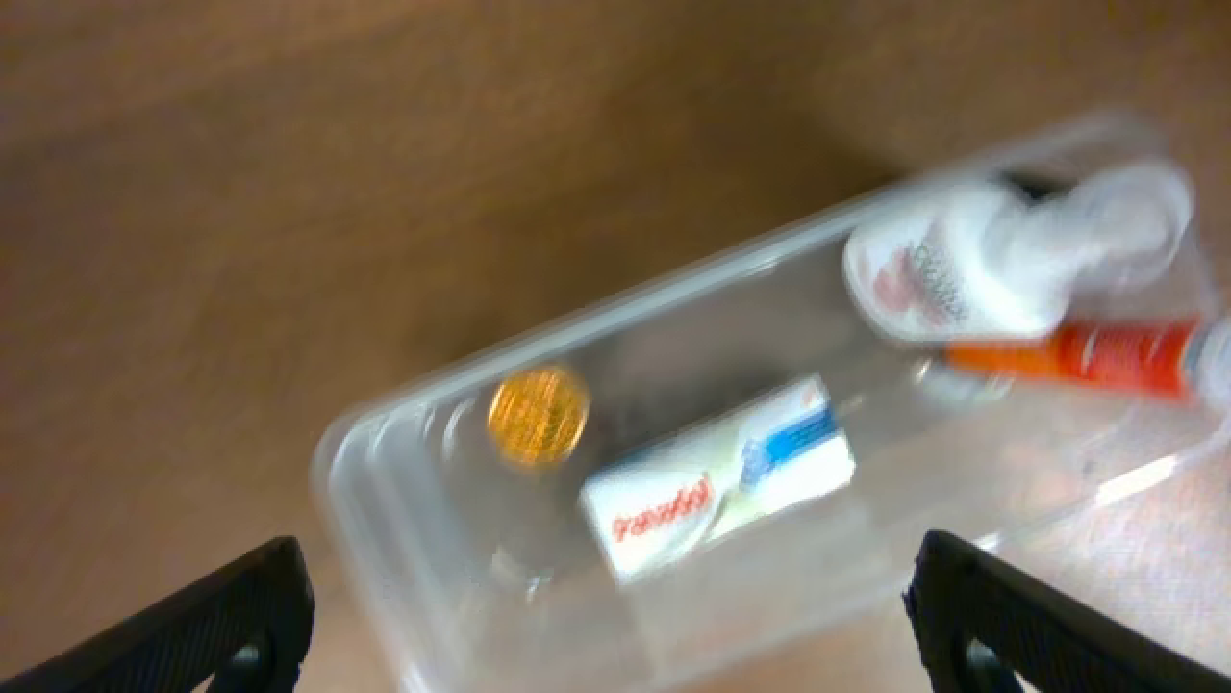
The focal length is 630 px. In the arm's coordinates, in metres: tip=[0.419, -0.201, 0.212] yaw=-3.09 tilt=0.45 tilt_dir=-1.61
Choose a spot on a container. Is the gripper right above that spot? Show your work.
Container: pixel (502, 613)
Where the gripper would land: (596, 409)
Offset right in the image: about -0.046 m
Offset up in the image: about -0.105 m
Image right, in the arm's axes = (cos(yaw), sin(yaw)) = (cos(-3.09), sin(-3.09)) = (-0.999, -0.052)
Image up, in the arm's axes = (-sin(yaw), cos(yaw)) = (0.052, -0.999)
Move = offset right * image right + offset up * image up = -0.046 * (-0.999, -0.052) + (-0.105) * (0.052, -0.999) = (0.040, 0.107) m
Target = tip + move = (0.419, -0.201) + (0.040, 0.107) = (0.459, -0.094) m
Distance to move = sqrt(0.040^2 + 0.107^2) = 0.114 m
Lined up (within 0.02 m)? 0.114 >= 0.02, so no
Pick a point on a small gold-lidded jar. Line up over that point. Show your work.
Small gold-lidded jar: pixel (541, 403)
Where the gripper would land: (596, 409)
Offset right in the image: about -0.024 m
Offset up in the image: about 0.008 m
Image right, in the arm's axes = (cos(yaw), sin(yaw)) = (cos(-3.09), sin(-3.09)) = (-0.999, -0.052)
Image up, in the arm's axes = (-sin(yaw), cos(yaw)) = (0.052, -0.999)
Move = offset right * image right + offset up * image up = -0.024 * (-0.999, -0.052) + 0.008 * (0.052, -0.999) = (0.024, -0.007) m
Target = tip + move = (0.419, -0.201) + (0.024, -0.007) = (0.443, -0.208) m
Distance to move = sqrt(0.024^2 + (-0.007)^2) = 0.025 m
Lined up before moving (within 0.02 m)? 0.025 >= 0.02, so no
